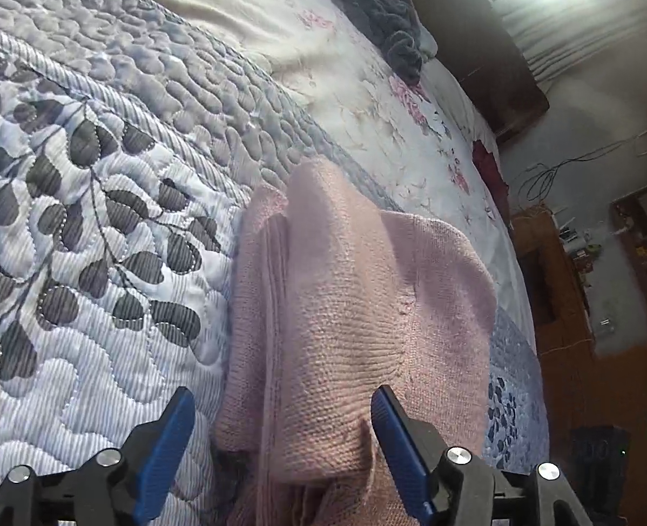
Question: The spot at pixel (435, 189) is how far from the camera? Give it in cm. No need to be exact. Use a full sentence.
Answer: In this image, the depth of the spot at pixel (435, 189) is roughly 61 centimeters.

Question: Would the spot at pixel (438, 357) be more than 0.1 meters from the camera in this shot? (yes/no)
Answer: Yes

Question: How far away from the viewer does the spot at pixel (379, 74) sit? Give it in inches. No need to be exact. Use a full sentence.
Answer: The camera is separated from the spot at pixel (379, 74) by 26 inches.

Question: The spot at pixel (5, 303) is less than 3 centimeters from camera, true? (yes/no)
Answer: No

